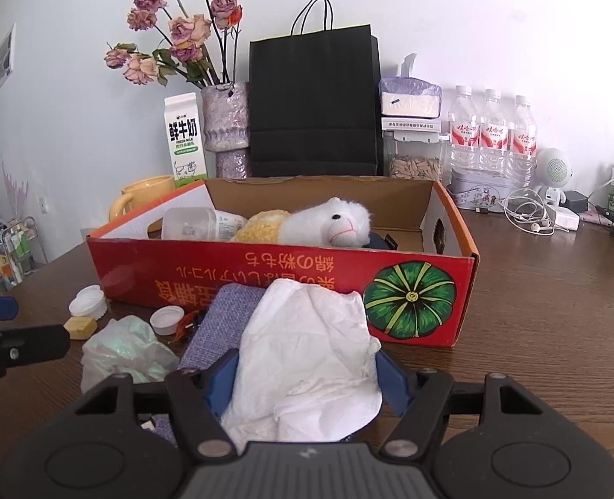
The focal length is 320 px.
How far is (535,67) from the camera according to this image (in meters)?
0.443

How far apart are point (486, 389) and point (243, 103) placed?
65.0 centimetres

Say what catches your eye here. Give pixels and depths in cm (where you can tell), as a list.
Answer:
- red box (266,275)
- white cloth (309,356): 13.4 cm
- purple pouch (228,318): 18.7 cm

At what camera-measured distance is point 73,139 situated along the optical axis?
0.950 metres

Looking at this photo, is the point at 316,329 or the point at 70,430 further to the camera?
the point at 316,329

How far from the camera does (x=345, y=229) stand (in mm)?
230

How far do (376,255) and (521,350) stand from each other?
0.444 ft

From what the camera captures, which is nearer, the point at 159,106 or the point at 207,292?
the point at 207,292

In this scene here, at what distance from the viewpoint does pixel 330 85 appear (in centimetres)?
52.1

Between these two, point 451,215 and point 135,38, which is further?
point 135,38

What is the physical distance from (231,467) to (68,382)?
0.715 ft

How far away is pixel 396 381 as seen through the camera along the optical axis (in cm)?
10.1

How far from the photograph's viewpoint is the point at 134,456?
45 millimetres

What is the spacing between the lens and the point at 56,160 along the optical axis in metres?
1.037

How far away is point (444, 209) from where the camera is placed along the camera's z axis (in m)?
0.281

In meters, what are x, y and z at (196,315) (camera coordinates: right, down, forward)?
(-0.080, 0.047, 0.217)

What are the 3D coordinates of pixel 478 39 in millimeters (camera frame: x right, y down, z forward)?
(339, -437, 468)

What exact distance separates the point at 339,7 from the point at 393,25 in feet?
0.403
